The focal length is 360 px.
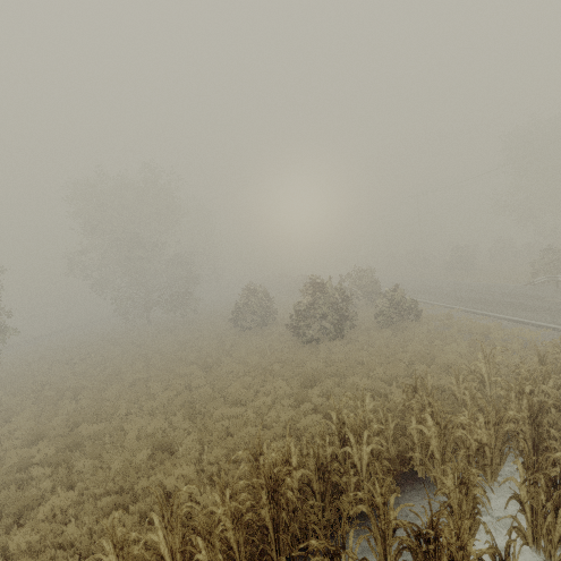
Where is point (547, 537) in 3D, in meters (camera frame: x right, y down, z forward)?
(3.99, 3.87, 5.49)

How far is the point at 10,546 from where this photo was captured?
6407 millimetres

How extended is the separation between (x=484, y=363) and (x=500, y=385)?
2.83 feet

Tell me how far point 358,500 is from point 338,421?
1.54m

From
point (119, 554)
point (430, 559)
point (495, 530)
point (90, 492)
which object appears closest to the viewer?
point (430, 559)

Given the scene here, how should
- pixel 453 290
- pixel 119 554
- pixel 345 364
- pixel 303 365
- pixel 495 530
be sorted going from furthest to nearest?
1. pixel 453 290
2. pixel 303 365
3. pixel 345 364
4. pixel 495 530
5. pixel 119 554

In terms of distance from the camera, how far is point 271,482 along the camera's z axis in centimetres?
600

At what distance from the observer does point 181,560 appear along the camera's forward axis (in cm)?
544

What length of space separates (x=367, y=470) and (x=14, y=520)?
8.35 metres

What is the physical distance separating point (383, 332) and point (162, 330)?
23.7 metres

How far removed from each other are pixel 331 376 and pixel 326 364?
1.28 m

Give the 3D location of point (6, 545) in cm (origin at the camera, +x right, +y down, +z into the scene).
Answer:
(-569, 551, 702)

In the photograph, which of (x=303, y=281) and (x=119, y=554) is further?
(x=303, y=281)

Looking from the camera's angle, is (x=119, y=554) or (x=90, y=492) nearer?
(x=119, y=554)

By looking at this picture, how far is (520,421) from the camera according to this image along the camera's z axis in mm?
8153

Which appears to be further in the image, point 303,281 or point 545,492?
point 303,281
